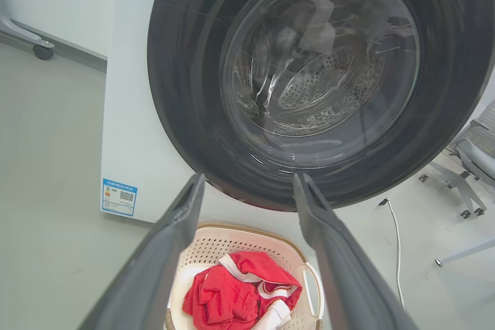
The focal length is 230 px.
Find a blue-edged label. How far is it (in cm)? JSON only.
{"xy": [118, 192], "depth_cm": 48.4}
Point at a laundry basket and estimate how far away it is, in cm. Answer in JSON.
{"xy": [221, 238], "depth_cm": 50.3}
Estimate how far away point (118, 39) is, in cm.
29.4
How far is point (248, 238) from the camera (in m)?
0.514
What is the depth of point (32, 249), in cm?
44.5
